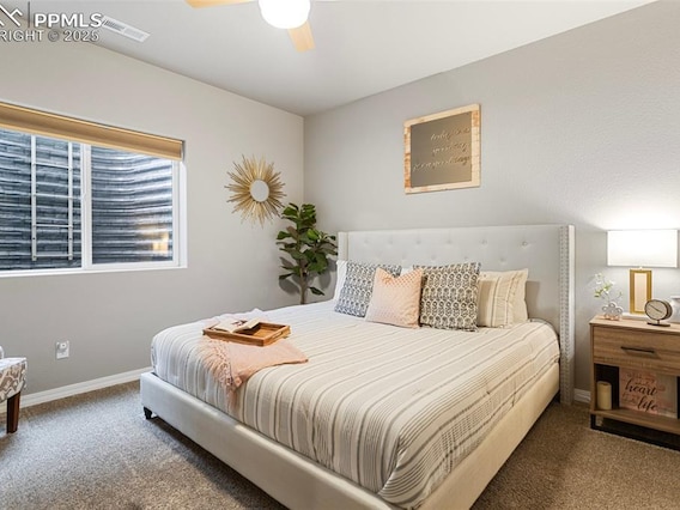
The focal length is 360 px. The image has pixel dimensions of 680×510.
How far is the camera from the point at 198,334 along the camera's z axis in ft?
7.32

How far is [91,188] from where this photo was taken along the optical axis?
10.1 feet

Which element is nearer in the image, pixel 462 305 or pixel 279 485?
pixel 279 485

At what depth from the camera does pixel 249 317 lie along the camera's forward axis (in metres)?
2.60

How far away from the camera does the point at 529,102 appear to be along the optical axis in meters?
2.91

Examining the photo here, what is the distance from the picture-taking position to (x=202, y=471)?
1.86 metres

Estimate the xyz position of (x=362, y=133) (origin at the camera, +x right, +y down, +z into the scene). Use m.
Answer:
(0.24, -1.35, 4.01)

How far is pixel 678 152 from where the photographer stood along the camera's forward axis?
2345mm

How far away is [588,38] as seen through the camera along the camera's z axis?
2640 mm

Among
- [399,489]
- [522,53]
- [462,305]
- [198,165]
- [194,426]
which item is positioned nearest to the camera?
[399,489]

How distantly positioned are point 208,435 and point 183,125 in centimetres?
282

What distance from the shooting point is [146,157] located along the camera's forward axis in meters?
3.43

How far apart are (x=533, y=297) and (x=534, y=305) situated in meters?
0.06

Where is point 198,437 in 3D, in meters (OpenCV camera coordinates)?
(-0.76, 0.98, 1.92)

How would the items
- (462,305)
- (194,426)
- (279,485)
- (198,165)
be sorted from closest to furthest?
(279,485), (194,426), (462,305), (198,165)

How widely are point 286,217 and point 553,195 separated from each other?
2.81m

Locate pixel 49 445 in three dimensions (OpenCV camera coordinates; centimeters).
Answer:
(-168, 111, 207)

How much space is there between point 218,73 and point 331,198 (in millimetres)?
1752

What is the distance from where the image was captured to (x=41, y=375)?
8.76 ft

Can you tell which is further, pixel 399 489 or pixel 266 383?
pixel 266 383

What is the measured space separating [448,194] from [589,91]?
4.12 ft

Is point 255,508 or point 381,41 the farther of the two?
point 381,41

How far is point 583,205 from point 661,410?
4.61 ft
